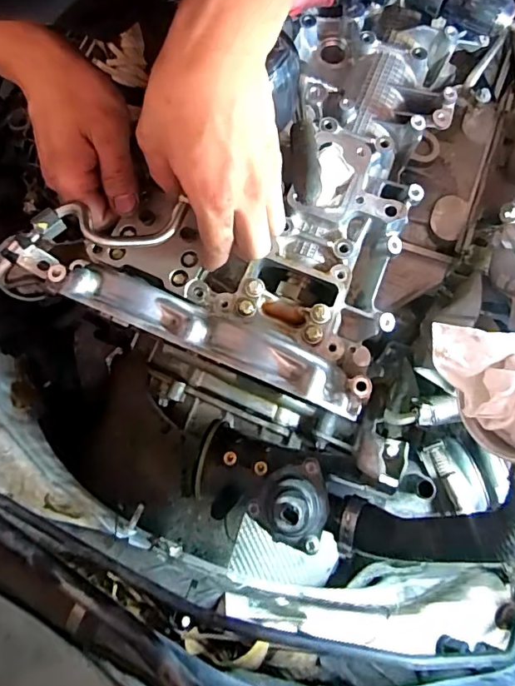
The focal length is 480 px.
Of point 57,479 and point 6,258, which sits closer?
point 6,258

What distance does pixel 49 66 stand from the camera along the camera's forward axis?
10.91 inches

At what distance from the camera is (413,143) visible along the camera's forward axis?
34.2 cm

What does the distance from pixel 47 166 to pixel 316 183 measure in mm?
177

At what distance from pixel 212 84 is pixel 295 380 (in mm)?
173

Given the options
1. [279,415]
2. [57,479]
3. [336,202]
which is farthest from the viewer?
[279,415]

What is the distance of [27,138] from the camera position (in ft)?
1.44

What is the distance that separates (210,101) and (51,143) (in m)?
0.13

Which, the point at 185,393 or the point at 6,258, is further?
the point at 185,393

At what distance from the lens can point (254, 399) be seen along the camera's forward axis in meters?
0.53

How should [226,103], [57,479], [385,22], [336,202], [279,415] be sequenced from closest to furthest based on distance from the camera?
[226,103]
[336,202]
[385,22]
[57,479]
[279,415]

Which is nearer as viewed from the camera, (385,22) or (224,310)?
(224,310)

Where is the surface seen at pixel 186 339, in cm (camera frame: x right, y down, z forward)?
(-4.3, -0.7, 30.5)

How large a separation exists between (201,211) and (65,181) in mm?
111

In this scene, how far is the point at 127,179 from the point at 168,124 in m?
0.09

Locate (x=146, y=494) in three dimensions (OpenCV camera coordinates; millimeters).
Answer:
(-112, 144, 549)

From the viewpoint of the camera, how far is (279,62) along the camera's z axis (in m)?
0.26

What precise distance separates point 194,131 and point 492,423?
23.9 cm

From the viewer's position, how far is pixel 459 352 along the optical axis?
0.28 meters

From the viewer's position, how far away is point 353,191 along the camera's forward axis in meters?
0.32

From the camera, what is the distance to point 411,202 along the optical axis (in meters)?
0.33

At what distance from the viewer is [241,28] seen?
0.684 ft

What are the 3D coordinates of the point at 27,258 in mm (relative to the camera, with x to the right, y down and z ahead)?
(-153, -61, 324)
